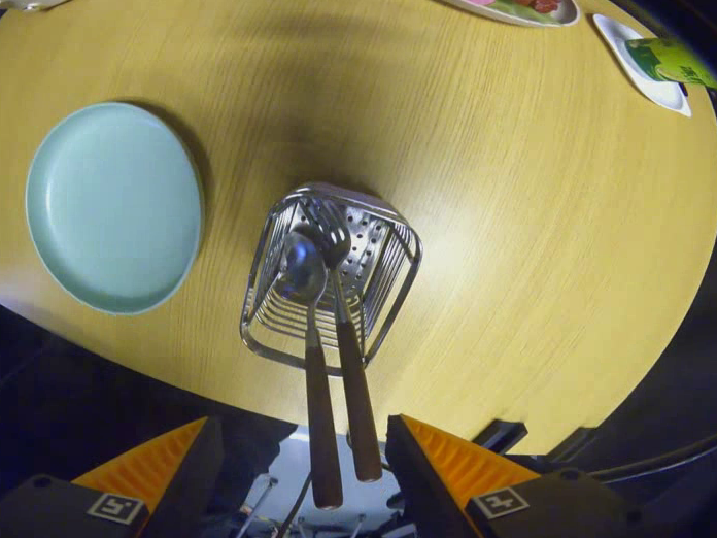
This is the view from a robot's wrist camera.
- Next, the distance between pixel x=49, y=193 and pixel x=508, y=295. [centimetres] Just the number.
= 43.5
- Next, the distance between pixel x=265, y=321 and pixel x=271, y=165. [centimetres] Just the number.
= 14.7
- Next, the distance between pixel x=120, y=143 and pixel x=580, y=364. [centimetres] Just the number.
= 50.2
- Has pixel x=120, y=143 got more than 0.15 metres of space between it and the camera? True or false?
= True.
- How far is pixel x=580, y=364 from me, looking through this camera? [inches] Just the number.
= 11.5
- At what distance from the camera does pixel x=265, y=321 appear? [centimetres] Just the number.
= 27.7
